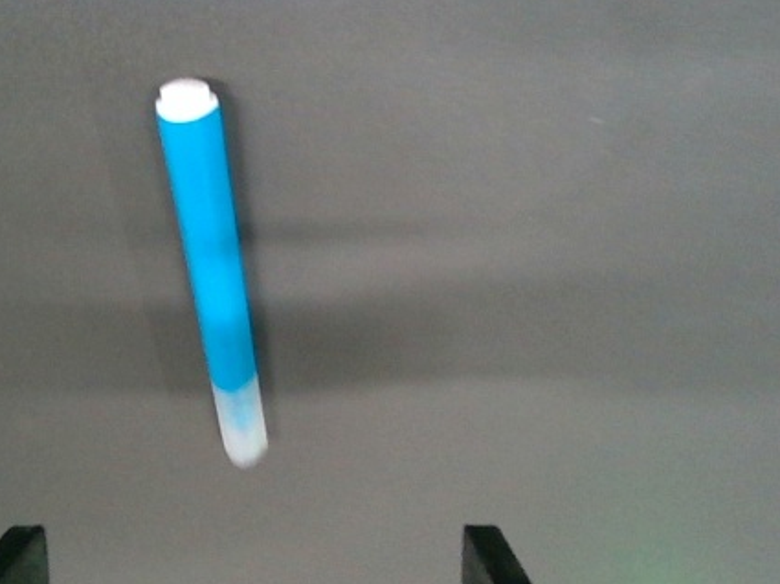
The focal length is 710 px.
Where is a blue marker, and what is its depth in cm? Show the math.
Pixel: (211, 267)
Opposite edges: (189, 276), (245, 268)
Size in the image = √((245 - 189)² + (276 - 268)²) = 57 px
True size ≈ 1.6 cm
Distance = focal length × true size / size in the image = 710 × 1.6 / 57 = 19.9 cm
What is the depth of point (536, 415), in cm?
24.5
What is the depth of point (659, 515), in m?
0.274
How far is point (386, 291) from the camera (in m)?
0.216
